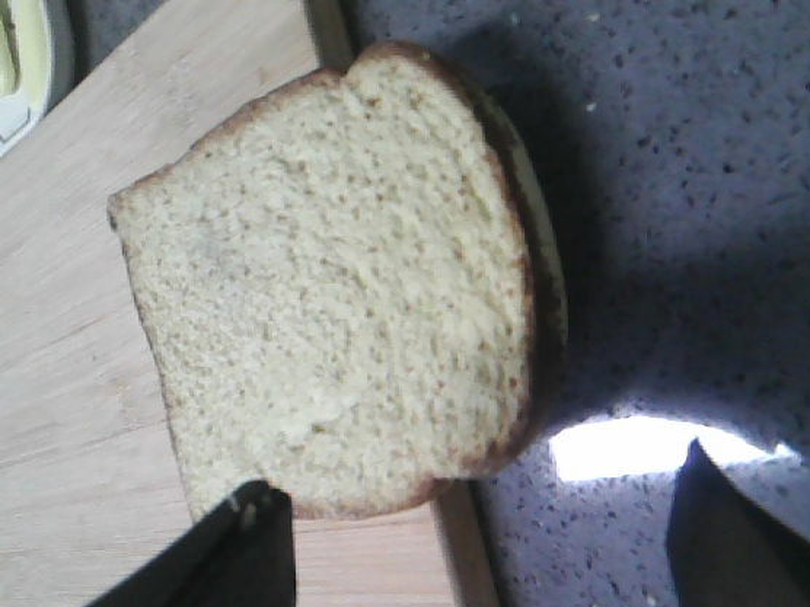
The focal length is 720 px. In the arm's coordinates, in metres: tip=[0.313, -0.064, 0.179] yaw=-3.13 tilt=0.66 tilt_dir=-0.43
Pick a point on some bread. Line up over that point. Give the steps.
Bread: pixel (344, 265)
Spot straight below the gripper: (640, 440)
Gap right in the picture ~ -0.062 m
Gap up in the picture ~ 0.044 m
Picture right, in the arm's axes = (cos(yaw), sin(yaw)) = (cos(-3.13), sin(-3.13)) = (-1.000, -0.012)
Picture up, in the arm's axes = (-sin(yaw), cos(yaw)) = (0.012, -1.000)
Move = gap right * picture right + gap up * picture up = -0.062 * (-1.000, -0.012) + 0.044 * (0.012, -1.000) = (0.063, -0.043) m
New position = tip + move = (0.313, -0.064) + (0.063, -0.043) = (0.376, -0.107) m
Distance to move = sqrt(0.063**2 + (-0.043)**2) = 0.076 m
Lined up before the move (within 0.02 m)? 0.076 >= 0.02, so no
